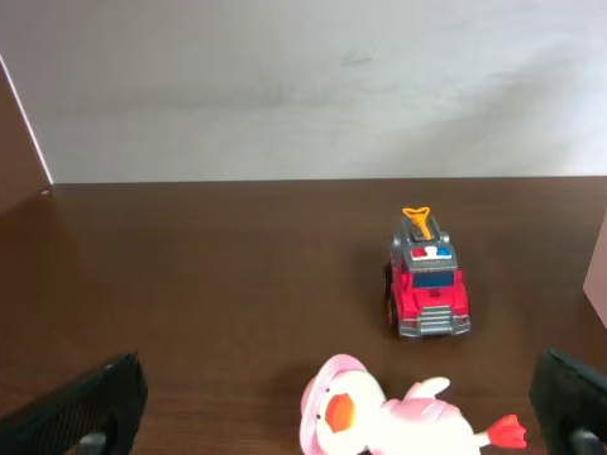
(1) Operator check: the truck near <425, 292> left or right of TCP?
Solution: Right
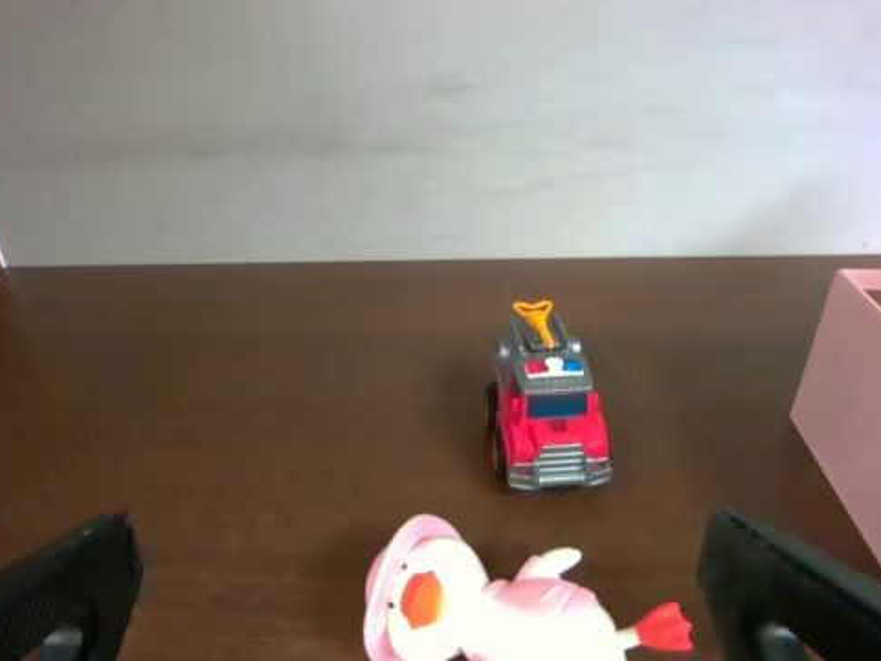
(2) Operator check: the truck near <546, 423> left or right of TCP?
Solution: Right
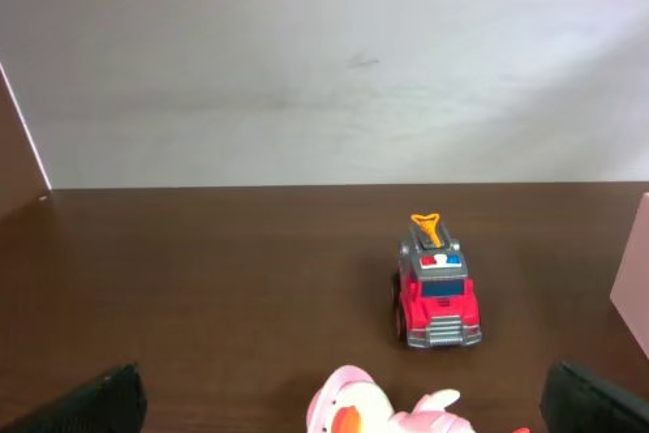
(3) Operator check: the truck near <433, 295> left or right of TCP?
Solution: Right
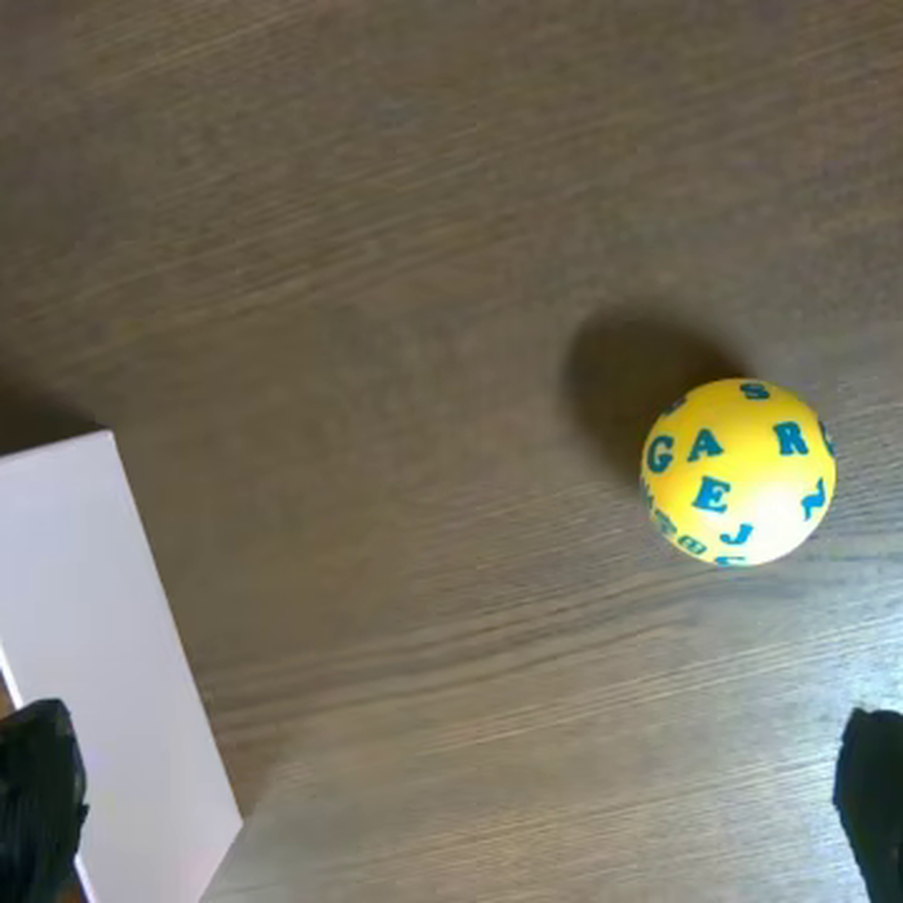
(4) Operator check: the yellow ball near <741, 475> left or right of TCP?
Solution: Right
